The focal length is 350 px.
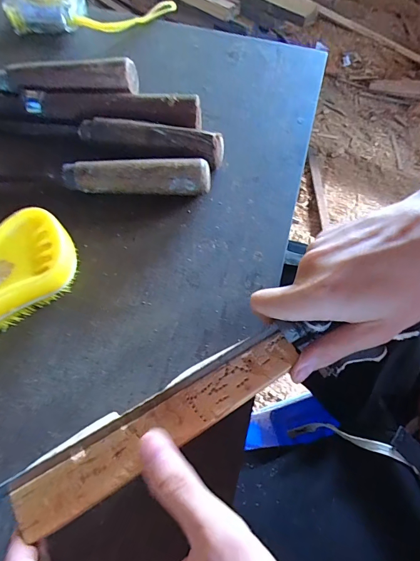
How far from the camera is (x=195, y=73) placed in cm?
38.2

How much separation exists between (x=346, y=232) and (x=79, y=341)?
202 mm

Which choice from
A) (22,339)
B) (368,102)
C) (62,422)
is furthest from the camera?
(368,102)

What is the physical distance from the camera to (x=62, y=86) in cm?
34.0

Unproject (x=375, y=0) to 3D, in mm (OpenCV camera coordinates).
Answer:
(764, -1279, 1646)

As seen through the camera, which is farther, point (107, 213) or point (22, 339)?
point (107, 213)

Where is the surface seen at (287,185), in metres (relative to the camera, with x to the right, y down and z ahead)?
(0.070, -0.084, 0.317)

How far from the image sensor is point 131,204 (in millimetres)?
314

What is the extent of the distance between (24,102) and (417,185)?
1.332 meters

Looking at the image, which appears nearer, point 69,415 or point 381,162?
point 69,415

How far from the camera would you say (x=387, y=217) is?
21.5cm

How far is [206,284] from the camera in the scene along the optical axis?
278 mm

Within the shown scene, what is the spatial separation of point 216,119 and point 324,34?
1.632 meters

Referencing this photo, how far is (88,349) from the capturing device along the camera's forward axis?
0.257 m

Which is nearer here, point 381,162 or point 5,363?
point 5,363

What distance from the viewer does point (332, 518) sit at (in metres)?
0.324

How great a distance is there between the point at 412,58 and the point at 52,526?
1.942m

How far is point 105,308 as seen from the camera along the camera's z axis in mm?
271

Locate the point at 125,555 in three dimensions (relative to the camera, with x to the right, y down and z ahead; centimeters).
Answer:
(-4.8, 15.7, 19.4)

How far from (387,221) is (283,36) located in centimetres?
174.8

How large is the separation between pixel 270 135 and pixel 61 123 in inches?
7.52

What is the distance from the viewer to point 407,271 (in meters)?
0.197

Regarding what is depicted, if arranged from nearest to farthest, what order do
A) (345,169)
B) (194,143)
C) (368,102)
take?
(194,143) → (345,169) → (368,102)
